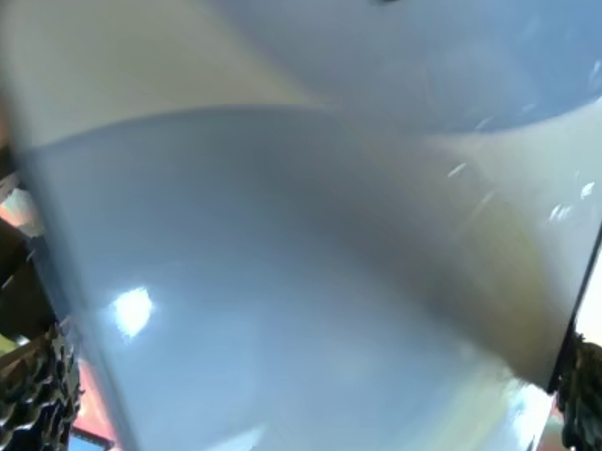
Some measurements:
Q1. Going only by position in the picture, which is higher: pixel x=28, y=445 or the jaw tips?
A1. the jaw tips

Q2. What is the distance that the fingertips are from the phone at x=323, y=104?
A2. 5.1 centimeters

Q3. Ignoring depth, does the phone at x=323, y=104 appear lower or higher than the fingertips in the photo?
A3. higher

